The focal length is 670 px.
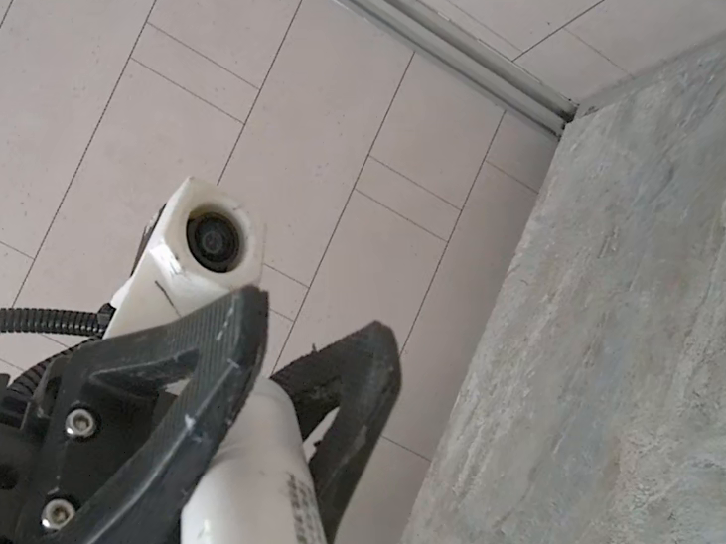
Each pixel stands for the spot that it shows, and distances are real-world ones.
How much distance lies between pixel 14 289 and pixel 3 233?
0.052 m

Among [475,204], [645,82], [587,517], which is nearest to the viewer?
[587,517]

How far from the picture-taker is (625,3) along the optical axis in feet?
2.097

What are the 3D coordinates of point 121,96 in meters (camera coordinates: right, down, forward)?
(-0.248, -0.162, 0.654)

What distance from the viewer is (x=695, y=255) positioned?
50.3 cm

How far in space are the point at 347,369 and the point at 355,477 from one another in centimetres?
2.0

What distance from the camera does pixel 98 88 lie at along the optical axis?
0.647 metres

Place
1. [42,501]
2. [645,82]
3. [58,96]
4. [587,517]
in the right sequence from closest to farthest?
[42,501] < [587,517] < [58,96] < [645,82]

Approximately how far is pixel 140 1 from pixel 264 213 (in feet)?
0.769

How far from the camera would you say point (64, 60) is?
63.7cm

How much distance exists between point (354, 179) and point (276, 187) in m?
0.086

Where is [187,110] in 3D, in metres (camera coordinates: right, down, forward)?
(-0.186, -0.151, 0.675)

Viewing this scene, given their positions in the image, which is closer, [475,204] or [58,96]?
[58,96]

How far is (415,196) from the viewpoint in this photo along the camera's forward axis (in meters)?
0.755

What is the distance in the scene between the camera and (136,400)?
156 mm

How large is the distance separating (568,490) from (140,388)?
1.347ft

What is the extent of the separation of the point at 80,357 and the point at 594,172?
579 mm

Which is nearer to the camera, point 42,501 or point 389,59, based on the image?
point 42,501

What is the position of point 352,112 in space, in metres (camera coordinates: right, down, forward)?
(-0.020, -0.155, 0.735)

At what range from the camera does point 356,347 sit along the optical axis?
0.133m

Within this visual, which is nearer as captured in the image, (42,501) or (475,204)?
(42,501)

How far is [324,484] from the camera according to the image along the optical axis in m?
0.127

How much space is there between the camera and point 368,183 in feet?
2.420
